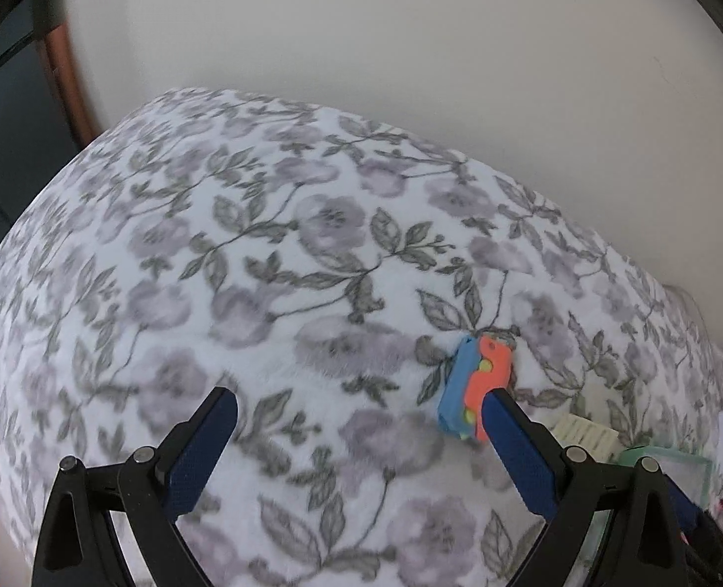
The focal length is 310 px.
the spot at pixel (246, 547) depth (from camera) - 13cm
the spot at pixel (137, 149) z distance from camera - 32cm
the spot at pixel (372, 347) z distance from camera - 20cm
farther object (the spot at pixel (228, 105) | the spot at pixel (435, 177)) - the spot at pixel (228, 105)
